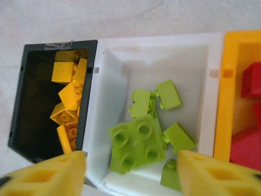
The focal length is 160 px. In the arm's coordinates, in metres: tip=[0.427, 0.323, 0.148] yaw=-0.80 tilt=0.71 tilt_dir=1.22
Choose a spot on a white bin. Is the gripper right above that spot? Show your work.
White bin: pixel (155, 41)
Where the gripper would land: (161, 141)
Error right in the picture: about 0.008 m, ignoring height (the point only appears left of the landing spot because of the viewpoint)
Error up in the picture: about 0.097 m
Picture right, in the arm's axes = (cos(yaw), sin(yaw)) = (cos(-0.80), sin(-0.80)) = (0.697, -0.717)
Picture up, in the arm's axes = (-sin(yaw), cos(yaw)) = (0.717, 0.697)
Move = error right * picture right + error up * picture up = 0.008 * (0.697, -0.717) + 0.097 * (0.717, 0.697) = (0.075, 0.062) m
New position = tip + move = (0.427, 0.323) + (0.075, 0.062) = (0.502, 0.385) m
Distance to move = sqrt(0.075^2 + 0.062^2) = 0.097 m
Lined up (within 0.02 m)? 0.097 >= 0.02, so no
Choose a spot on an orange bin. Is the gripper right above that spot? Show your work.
Orange bin: pixel (226, 102)
Where the gripper would land: (161, 141)
Error right in the picture: about 0.060 m
Error up in the picture: about 0.036 m
Picture right, in the arm's axes = (cos(yaw), sin(yaw)) = (cos(-0.80), sin(-0.80)) = (0.697, -0.717)
Picture up, in the arm's axes = (-sin(yaw), cos(yaw)) = (0.717, 0.697)
Move = error right * picture right + error up * picture up = 0.060 * (0.697, -0.717) + 0.036 * (0.717, 0.697) = (0.068, -0.018) m
New position = tip + move = (0.427, 0.323) + (0.068, -0.018) = (0.495, 0.305) m
Distance to move = sqrt(0.068^2 + (-0.018)^2) = 0.070 m
Lined up (within 0.02 m)? 0.070 >= 0.02, so no
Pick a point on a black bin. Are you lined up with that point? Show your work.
Black bin: pixel (16, 102)
Where the gripper would land: (161, 141)
Error right in the picture: about -0.185 m
Error up in the picture: about 0.051 m
Picture right, in the arm's axes = (cos(yaw), sin(yaw)) = (cos(-0.80), sin(-0.80)) = (0.697, -0.717)
Picture up, in the arm's axes = (-sin(yaw), cos(yaw)) = (0.717, 0.697)
Move = error right * picture right + error up * picture up = -0.185 * (0.697, -0.717) + 0.051 * (0.717, 0.697) = (-0.092, 0.168) m
New position = tip + move = (0.427, 0.323) + (-0.092, 0.168) = (0.335, 0.491) m
Distance to move = sqrt((-0.092)^2 + 0.168^2) = 0.192 m
Lined up (within 0.02 m)? 0.192 >= 0.02, so no
